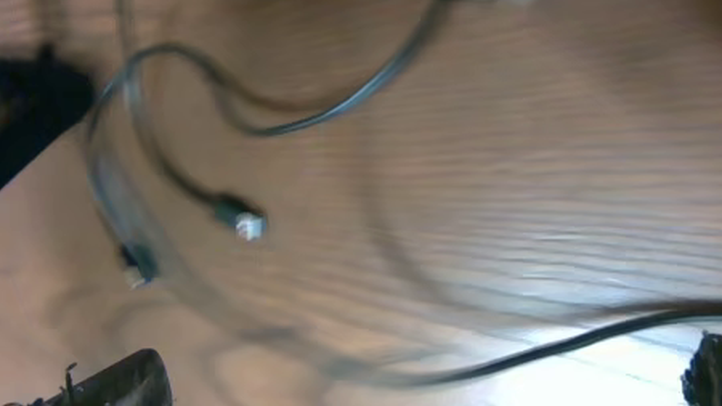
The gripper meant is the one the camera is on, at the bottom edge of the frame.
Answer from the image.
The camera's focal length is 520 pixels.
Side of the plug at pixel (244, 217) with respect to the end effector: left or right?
left
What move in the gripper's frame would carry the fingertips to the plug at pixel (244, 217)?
left: 4.0 inches, down: 2.4 inches, forward: 7.9 inches
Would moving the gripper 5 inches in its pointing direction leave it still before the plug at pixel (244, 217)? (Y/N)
Y
